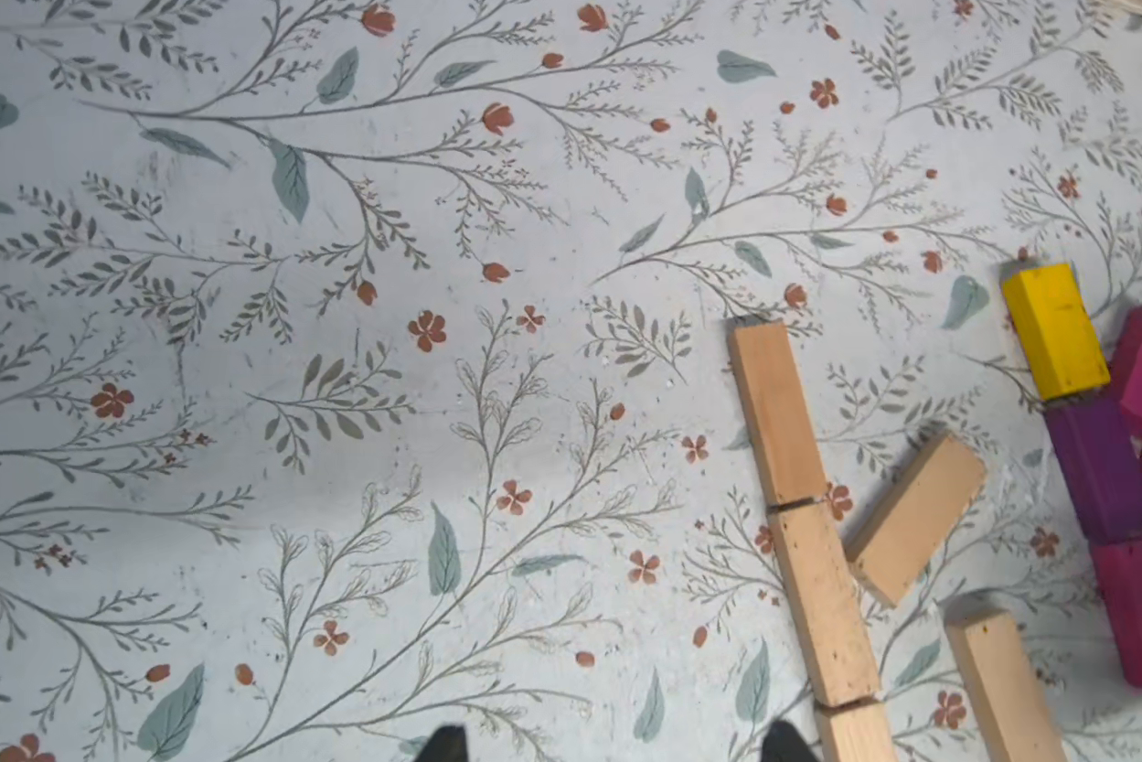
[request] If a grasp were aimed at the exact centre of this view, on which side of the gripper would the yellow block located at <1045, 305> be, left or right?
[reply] Right
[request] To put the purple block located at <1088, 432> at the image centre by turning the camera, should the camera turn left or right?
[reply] Right
